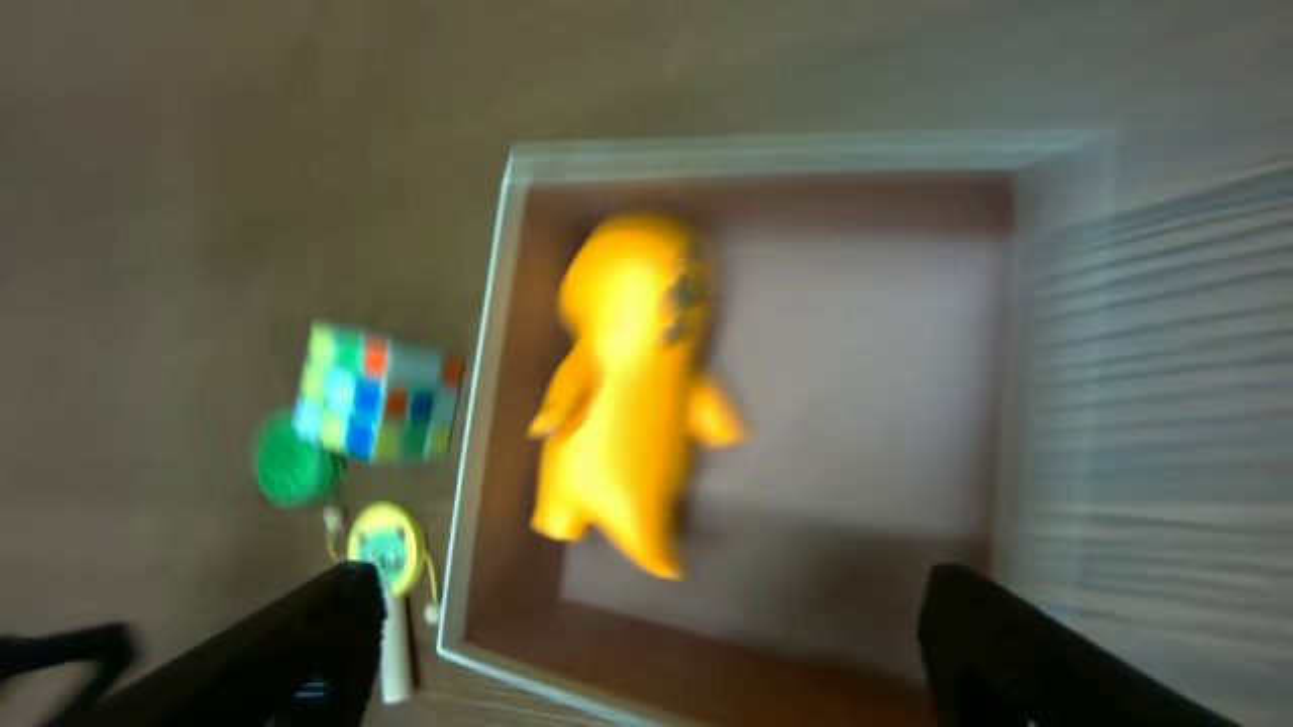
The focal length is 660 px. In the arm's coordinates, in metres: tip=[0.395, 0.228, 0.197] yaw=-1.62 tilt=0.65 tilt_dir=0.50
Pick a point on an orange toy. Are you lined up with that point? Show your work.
Orange toy: pixel (635, 402)
Where the gripper would land if lowered straight down: (815, 491)
Offset right in the image ≈ -0.063 m
Offset up in the image ≈ 0.037 m
Image right, in the arm's axes = (cos(yaw), sin(yaw)) = (cos(-1.62), sin(-1.62)) = (-0.049, -0.999)
Image up, in the arm's axes = (-sin(yaw), cos(yaw)) = (0.999, -0.049)
Move = offset right × image right + offset up × image up = -0.063 × (-0.049, -0.999) + 0.037 × (0.999, -0.049) = (0.040, 0.061) m
New position = tip + move = (0.395, 0.228) + (0.040, 0.061) = (0.435, 0.289) m
Length of the move = √(0.040² + 0.061²) = 0.073 m
Lined up (within 0.02 m)? 0.073 ≥ 0.02, so no
